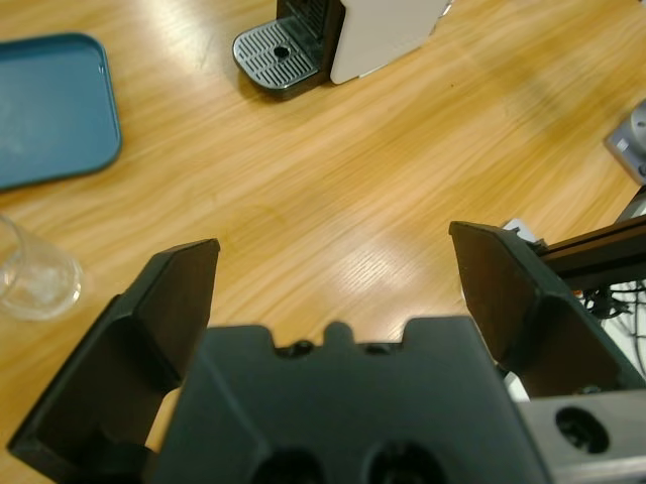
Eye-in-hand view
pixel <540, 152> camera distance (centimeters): 44
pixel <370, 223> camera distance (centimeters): 35
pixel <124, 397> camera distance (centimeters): 7
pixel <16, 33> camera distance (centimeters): 31
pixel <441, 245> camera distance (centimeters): 36
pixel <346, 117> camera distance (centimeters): 37
